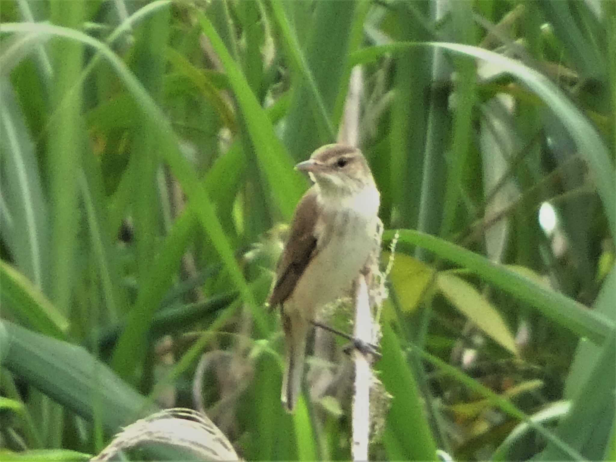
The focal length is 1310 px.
Let me check the distance from the broad green leaf at [477, 309] to the small brown bird at [324, 247]. Tell me briefly.
121 millimeters or so.
How wide does the small brown bird measure? Answer in a sentence.
I'd say 55 millimeters.
Roughly how long would you say the broad green leaf at [477, 309] is? Tell me briefly.
Around 71 millimeters, longest side.
Estimate depth: the small brown bird. Answer in a sentence.
I'd estimate 892 millimeters.
Depth of the blade of grass at [259, 130] from the viewer? Answer in a sentence.
Its depth is about 756 millimeters.
